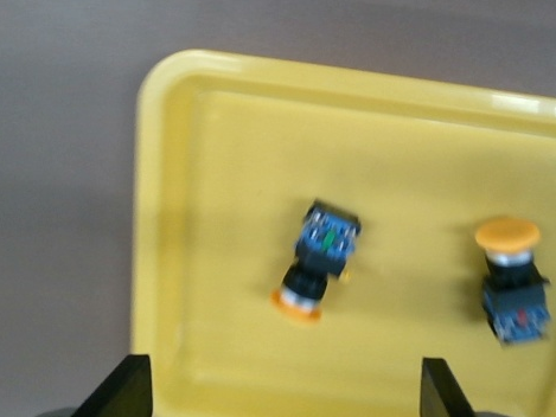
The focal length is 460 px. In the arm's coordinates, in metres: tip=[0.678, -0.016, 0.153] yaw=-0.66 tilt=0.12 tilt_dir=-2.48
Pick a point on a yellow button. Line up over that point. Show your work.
Yellow button: at (509, 235)
Spot straight below the gripper: (307, 249)
Gap right in the picture ~ 0.129 m
Gap up in the picture ~ 0.007 m
Picture right, in the arm's axes = (cos(yaw), sin(yaw)) = (cos(-0.66), sin(-0.66)) = (0.790, -0.613)
Picture up, in the arm's axes = (-sin(yaw), cos(yaw)) = (0.613, 0.790)
Move = gap right * picture right + gap up * picture up = 0.129 * (0.790, -0.613) + 0.007 * (0.613, 0.790) = (0.106, -0.074) m
Target = tip + move = (0.678, -0.016) + (0.106, -0.074) = (0.784, -0.090) m
Length of the move = sqrt(0.106**2 + (-0.074)**2) = 0.129 m
Already lined up (within 0.02 m)? 0.129 >= 0.02, so no
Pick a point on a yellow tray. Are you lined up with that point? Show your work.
Yellow tray: at (248, 139)
Spot straight below the gripper: (307, 249)
Gap right in the picture ~ -0.039 m
Gap up in the picture ~ 0.068 m
Picture right, in the arm's axes = (cos(yaw), sin(yaw)) = (cos(-0.66), sin(-0.66)) = (0.790, -0.613)
Picture up, in the arm's axes = (-sin(yaw), cos(yaw)) = (0.613, 0.790)
Move = gap right * picture right + gap up * picture up = -0.039 * (0.790, -0.613) + 0.068 * (0.613, 0.790) = (0.011, 0.078) m
Target = tip + move = (0.678, -0.016) + (0.011, 0.078) = (0.689, 0.062) m
Length of the move = sqrt(0.011**2 + 0.078**2) = 0.079 m
Lined up (within 0.02 m)? 0.079 >= 0.02, so no
